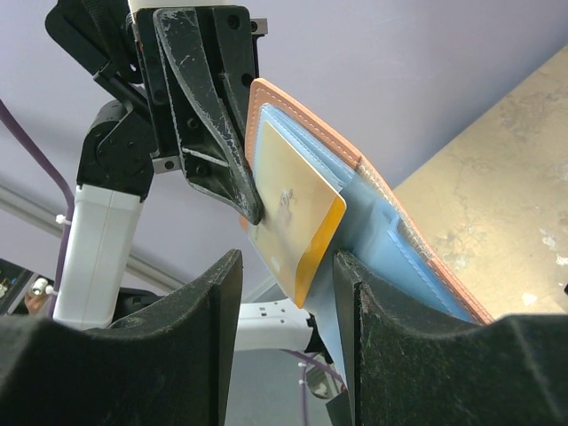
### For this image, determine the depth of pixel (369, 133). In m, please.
0.695 metres.

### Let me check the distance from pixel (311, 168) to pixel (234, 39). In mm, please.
It's about 111 millimetres.

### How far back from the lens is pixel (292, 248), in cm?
Roughly 16.4 centimetres.

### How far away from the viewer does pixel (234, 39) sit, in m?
0.195 metres or so.

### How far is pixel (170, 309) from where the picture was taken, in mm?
Approximately 84 millimetres.

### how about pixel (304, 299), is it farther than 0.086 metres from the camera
yes

